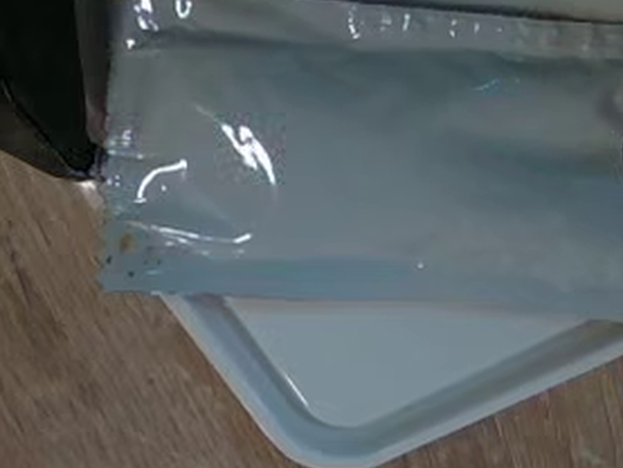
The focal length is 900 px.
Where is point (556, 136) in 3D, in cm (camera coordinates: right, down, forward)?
(3.1, -1.2, 11.3)

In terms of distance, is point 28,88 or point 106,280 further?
point 106,280

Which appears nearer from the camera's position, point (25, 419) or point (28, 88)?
point (28, 88)

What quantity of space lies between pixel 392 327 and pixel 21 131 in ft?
0.21

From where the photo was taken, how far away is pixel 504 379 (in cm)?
13.7

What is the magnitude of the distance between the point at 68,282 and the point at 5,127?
0.05 meters

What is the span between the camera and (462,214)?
0.375ft

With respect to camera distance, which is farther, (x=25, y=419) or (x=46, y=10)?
(x=25, y=419)

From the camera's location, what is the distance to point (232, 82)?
10.6 cm

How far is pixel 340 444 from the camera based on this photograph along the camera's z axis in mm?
144

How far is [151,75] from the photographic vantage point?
0.11 m

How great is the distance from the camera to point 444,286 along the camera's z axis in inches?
4.69

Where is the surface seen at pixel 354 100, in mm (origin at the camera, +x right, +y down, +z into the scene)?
(5, -16, 108)

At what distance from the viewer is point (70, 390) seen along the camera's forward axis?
0.14m

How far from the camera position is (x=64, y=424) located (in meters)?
0.14

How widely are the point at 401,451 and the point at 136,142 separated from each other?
68 mm

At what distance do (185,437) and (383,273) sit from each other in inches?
1.95
